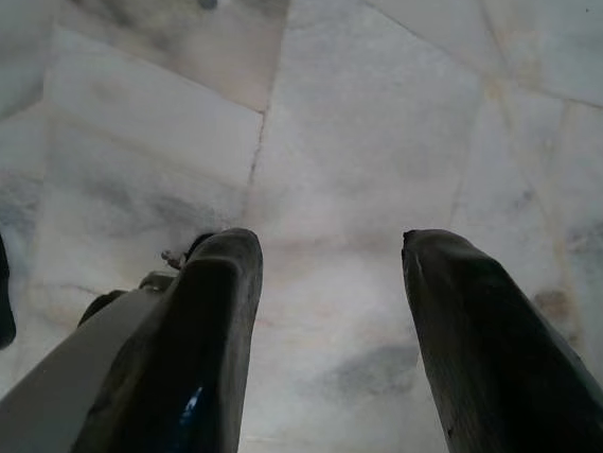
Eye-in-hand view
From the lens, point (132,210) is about 636 millimetres away.
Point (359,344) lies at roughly 687 millimetres from the camera.
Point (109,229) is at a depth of 636 millimetres.
